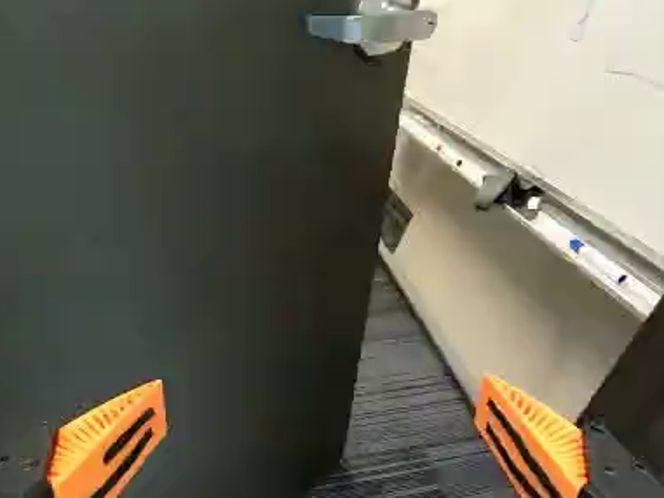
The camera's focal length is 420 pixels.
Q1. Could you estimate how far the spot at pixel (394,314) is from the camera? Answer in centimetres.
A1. Its depth is about 161.6 centimetres.

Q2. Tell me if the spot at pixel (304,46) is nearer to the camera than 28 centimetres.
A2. No.

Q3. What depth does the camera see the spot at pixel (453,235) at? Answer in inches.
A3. It's roughly 56.3 inches from the lens.

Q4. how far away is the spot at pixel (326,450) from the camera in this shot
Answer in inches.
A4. It's about 38.3 inches away.

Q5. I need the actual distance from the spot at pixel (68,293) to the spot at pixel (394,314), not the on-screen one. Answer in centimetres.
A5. About 133.7 centimetres, straight-line.

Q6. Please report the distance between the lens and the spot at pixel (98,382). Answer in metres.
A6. Estimated at 0.455 metres.

